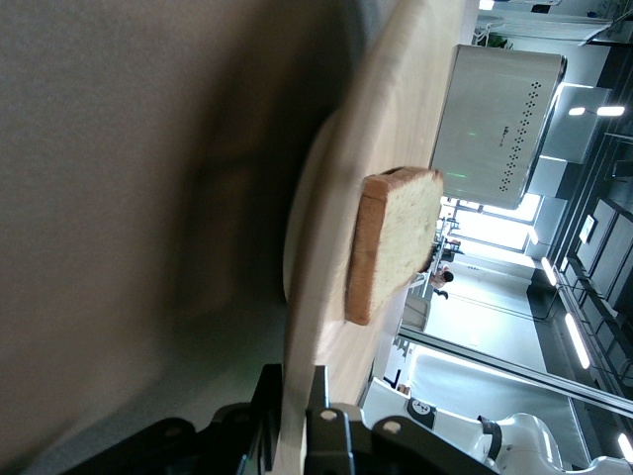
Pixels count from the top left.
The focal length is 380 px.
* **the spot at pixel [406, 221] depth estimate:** 203 mm
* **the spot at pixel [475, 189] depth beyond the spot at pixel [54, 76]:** 560 mm
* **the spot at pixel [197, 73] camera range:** 108 mm
